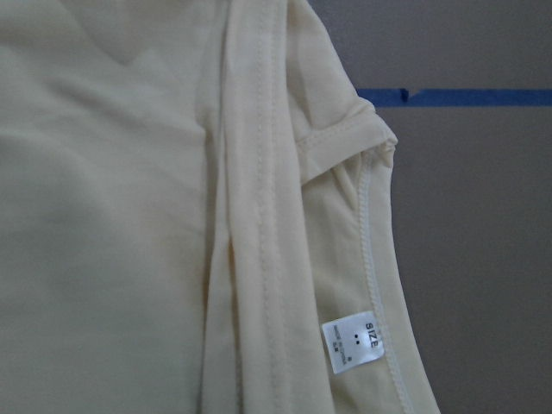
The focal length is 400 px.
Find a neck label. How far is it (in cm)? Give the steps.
Location: (353, 344)
Opposite edges: (346, 316), (361, 365)
Span in the image = √((361 - 346)² + (365 - 316)²) = 51 px
Physical span ≈ 2.1 cm
Distance = focal length × physical span / span in the image = 400 × 2.1 / 51 = 16.5 cm
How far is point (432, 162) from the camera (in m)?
0.201
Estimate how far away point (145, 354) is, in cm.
15.1
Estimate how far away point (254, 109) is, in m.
0.179
